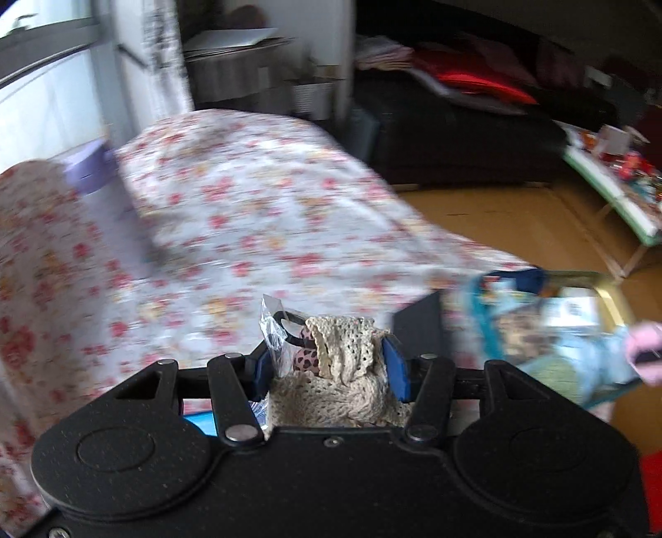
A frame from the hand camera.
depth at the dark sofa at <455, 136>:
37 inches
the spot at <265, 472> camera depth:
2 inches
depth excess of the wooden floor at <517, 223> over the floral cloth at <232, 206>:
25 inches
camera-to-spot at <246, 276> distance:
14 inches
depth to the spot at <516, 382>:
3 inches
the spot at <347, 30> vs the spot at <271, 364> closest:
the spot at <271, 364>
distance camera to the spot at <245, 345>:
12 inches
